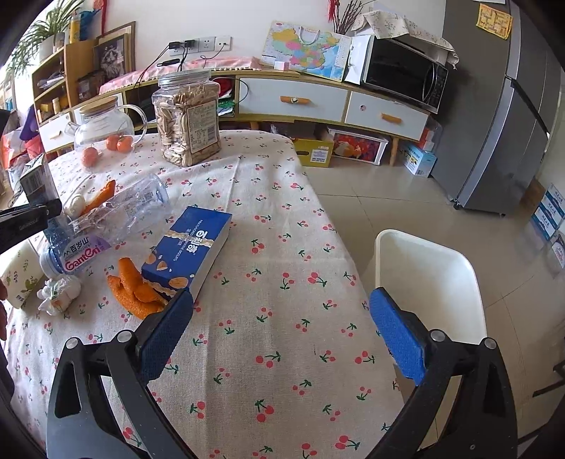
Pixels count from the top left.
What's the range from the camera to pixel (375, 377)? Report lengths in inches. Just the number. 5.3
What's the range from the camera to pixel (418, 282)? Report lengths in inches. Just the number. 14.7
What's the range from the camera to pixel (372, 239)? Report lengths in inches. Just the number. 27.2
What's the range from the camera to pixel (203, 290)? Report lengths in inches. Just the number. 6.9
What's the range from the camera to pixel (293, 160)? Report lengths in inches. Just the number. 13.9
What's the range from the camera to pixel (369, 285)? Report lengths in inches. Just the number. 11.7
